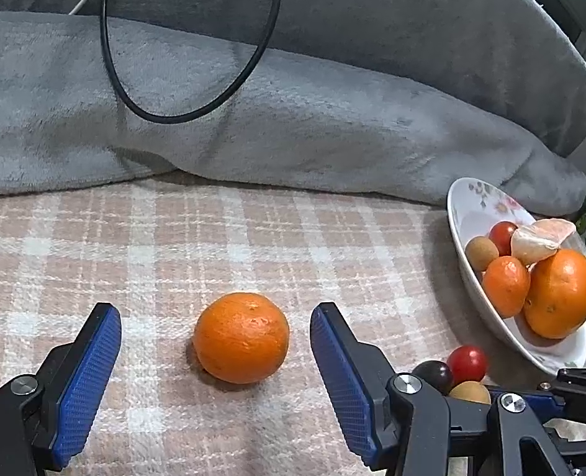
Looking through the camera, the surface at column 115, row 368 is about 12.7cm away.
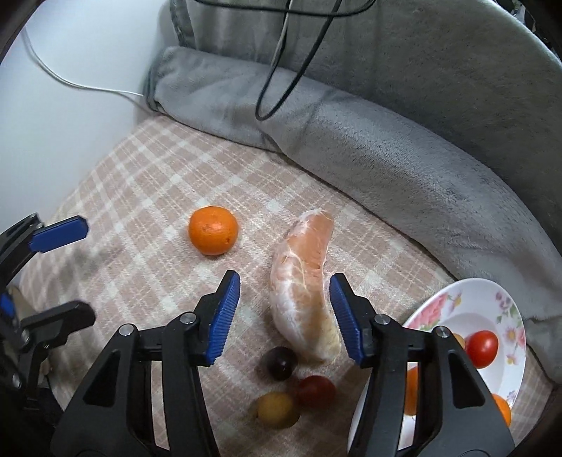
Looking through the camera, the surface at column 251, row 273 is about 15.1cm away.
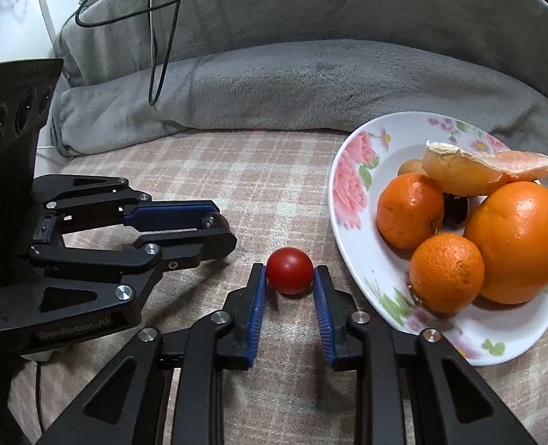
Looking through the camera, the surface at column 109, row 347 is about 11.5cm away.
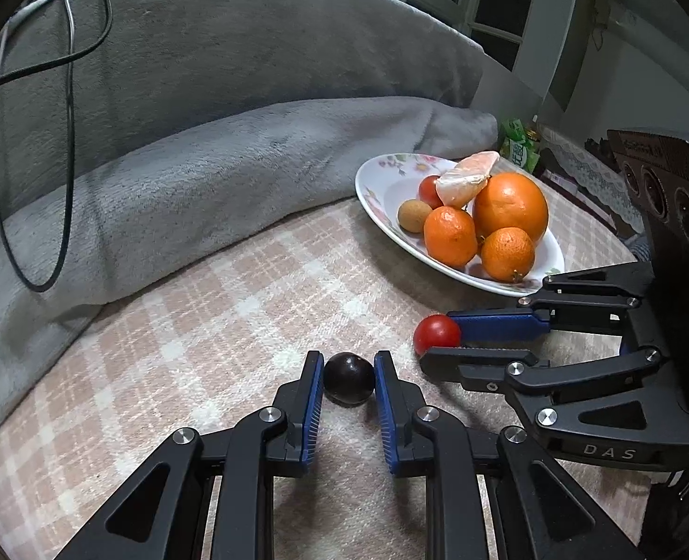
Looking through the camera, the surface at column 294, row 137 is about 18.0cm away.
